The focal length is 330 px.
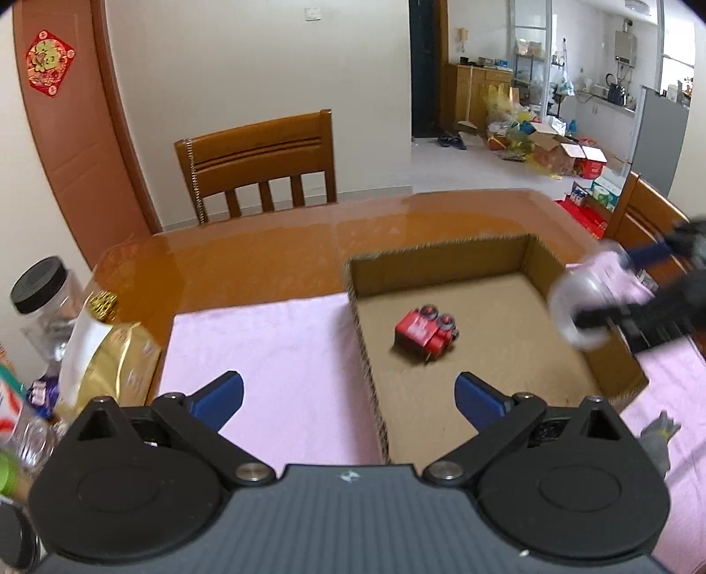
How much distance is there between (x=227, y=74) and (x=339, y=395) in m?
1.93

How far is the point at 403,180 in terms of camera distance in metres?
2.16

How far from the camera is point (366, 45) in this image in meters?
1.49

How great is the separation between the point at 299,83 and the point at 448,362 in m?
1.87

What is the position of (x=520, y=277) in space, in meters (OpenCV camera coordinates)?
(0.233, -0.028, 0.404)

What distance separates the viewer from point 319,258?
478 millimetres

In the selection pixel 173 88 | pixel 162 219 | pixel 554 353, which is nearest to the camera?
pixel 554 353

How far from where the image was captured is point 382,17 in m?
1.37

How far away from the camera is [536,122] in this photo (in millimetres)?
2811

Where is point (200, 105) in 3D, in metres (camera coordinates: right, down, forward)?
(-0.881, -1.139, 1.561)

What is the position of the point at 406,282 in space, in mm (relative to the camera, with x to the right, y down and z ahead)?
(69, -18, 394)

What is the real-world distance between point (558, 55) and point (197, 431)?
4.87 m

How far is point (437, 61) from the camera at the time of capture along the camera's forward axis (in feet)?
10.03

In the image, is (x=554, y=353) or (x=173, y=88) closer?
(x=554, y=353)

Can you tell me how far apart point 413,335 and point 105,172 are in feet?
6.37

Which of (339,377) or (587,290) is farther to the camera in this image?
(339,377)

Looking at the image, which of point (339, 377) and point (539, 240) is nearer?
point (339, 377)

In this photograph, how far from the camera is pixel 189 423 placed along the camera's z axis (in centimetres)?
7.6

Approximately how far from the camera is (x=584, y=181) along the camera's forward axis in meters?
2.49

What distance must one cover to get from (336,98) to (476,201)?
1.52 metres

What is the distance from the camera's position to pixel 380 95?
172.3 centimetres

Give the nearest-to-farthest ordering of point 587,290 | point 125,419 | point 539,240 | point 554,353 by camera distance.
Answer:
1. point 125,419
2. point 587,290
3. point 554,353
4. point 539,240
